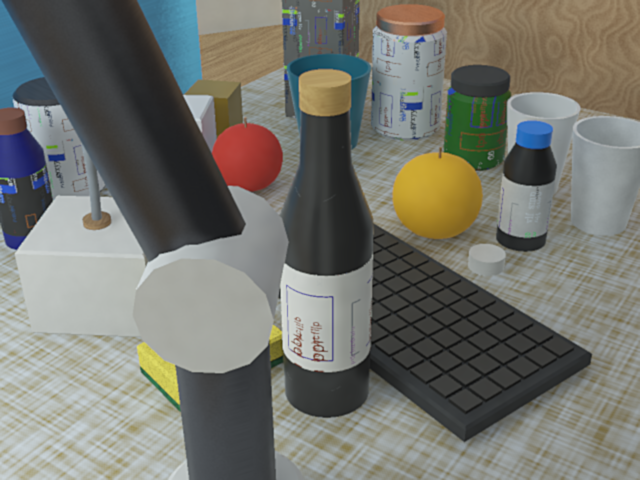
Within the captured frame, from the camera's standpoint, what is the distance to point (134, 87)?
34.6 centimetres

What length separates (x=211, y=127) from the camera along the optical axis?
0.912 m

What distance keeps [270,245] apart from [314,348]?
0.553 feet

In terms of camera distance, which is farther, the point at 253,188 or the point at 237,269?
the point at 253,188

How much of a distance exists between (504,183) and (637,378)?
212mm

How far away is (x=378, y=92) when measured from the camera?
965mm

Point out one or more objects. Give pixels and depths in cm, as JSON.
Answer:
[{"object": "jar", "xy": [408, 71], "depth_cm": 93.3}]

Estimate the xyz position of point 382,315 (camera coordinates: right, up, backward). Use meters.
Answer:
(0.048, -0.058, -0.661)

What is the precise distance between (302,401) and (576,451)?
182mm

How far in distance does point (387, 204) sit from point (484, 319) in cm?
22.5

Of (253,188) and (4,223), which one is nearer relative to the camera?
(4,223)

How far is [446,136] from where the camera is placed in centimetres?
91.3

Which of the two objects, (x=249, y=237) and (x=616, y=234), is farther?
(x=616, y=234)

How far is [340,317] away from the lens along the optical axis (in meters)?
0.547

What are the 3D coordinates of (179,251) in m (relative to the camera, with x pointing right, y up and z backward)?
(-0.061, -0.005, -0.375)

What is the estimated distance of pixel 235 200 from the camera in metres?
0.414

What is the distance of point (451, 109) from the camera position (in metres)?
0.890

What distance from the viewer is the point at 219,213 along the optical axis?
0.381 meters
